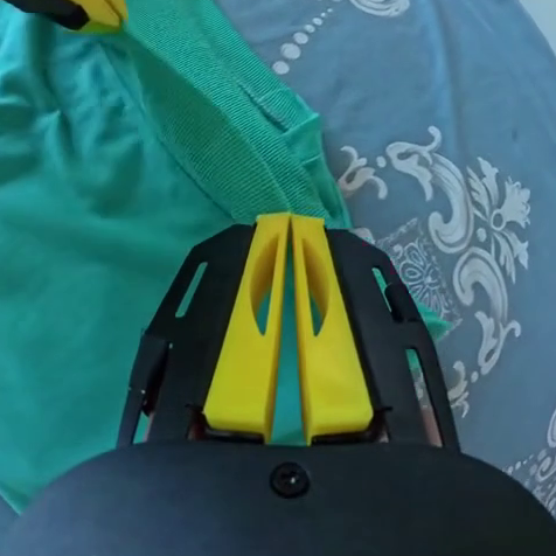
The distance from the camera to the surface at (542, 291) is twelve inches.
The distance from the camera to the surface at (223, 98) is nine inches.
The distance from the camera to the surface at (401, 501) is two inches.
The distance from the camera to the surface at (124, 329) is eight inches.
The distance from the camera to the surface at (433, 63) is twelve inches.
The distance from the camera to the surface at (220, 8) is ten inches.
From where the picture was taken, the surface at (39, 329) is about eight inches away.
